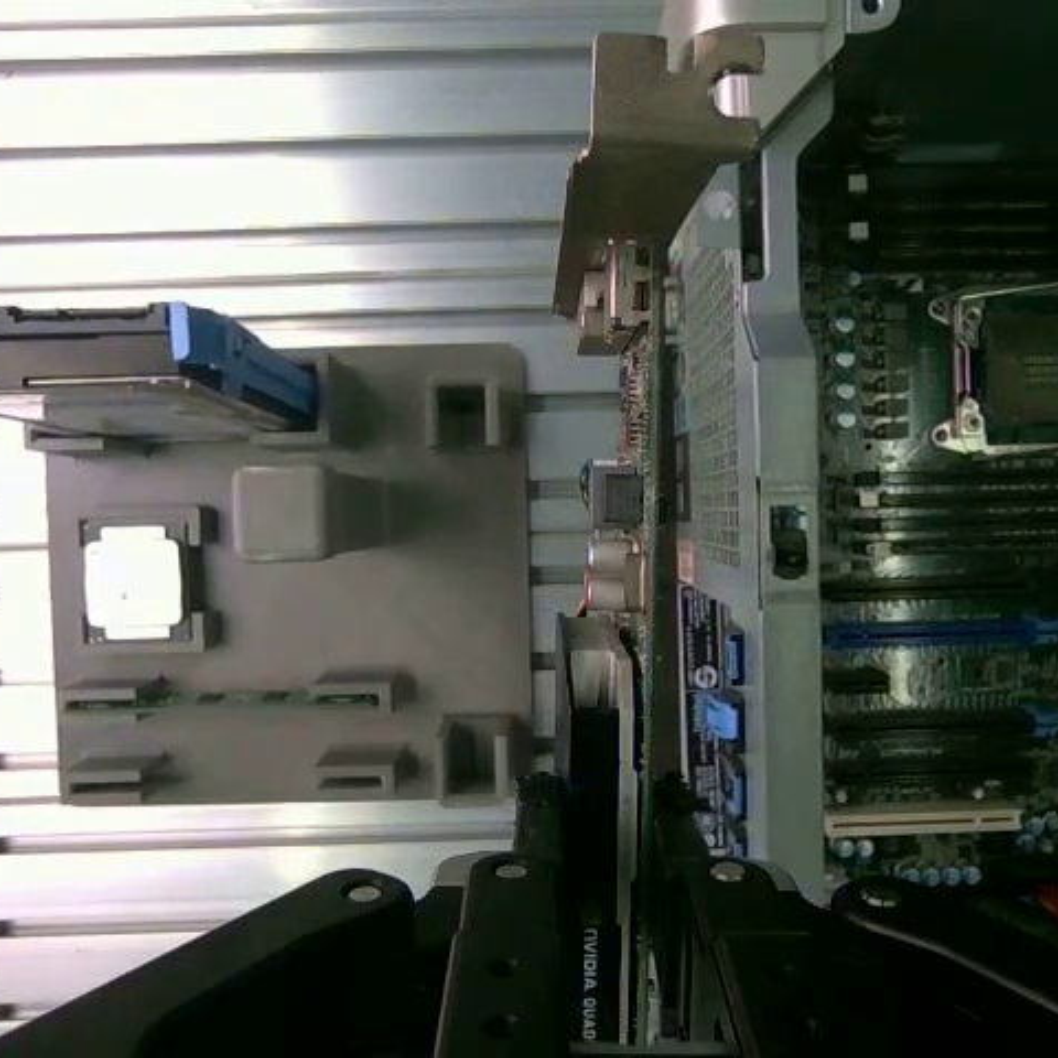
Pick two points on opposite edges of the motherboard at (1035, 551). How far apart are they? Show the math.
Actual span ≈ 31.0 cm
Edge pixels: (1035, 166), (1035, 862)
Span in pixels = 862 − 166 = 696 px
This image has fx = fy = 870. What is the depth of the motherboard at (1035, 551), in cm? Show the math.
Depth = focal length × actual span ÷ span in pixels = 870 × 31.0 ÷ 696 = 38.8 cm
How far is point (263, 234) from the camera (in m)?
0.399
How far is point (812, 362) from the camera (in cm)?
23.3
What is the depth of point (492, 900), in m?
0.102
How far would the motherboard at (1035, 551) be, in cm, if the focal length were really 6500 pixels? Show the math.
Depth = focal length × actual span ÷ span in pixels = 6500 × 31.0 ÷ 696 = 289.5 cm
